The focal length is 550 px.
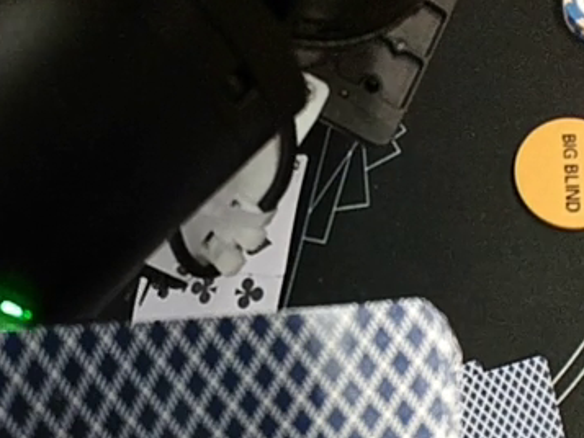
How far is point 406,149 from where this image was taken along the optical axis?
0.810 ft

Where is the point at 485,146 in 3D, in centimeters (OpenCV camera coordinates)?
(8.4, -3.3, 23.1)

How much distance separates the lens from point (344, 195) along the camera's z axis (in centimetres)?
25.3

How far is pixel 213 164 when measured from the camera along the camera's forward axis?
0.06m

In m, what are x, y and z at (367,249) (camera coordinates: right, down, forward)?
(0.033, 0.013, 0.240)

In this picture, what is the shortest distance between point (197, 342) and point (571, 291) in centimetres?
18.5

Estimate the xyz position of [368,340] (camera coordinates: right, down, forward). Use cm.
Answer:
(0.9, 1.4, 6.1)

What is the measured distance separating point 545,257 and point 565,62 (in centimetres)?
9.2

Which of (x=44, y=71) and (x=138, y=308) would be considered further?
(x=138, y=308)

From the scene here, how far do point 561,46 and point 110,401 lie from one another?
250 millimetres

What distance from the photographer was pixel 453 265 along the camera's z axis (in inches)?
8.68

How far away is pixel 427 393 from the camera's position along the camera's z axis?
2.37 inches

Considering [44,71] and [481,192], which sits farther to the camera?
[481,192]

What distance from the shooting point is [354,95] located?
0.538 feet

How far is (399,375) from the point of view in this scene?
0.06 m

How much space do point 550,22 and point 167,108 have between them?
0.24m

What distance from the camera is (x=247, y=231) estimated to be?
0.17m

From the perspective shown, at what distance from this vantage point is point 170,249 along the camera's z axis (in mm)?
164

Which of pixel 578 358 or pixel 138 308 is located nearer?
pixel 578 358

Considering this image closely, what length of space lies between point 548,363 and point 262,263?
0.446ft

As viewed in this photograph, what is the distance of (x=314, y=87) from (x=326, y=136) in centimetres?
11.0

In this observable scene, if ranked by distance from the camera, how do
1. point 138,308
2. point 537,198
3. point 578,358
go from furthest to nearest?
point 138,308 > point 537,198 > point 578,358

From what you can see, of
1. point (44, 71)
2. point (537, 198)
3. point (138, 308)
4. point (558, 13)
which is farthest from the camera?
point (138, 308)
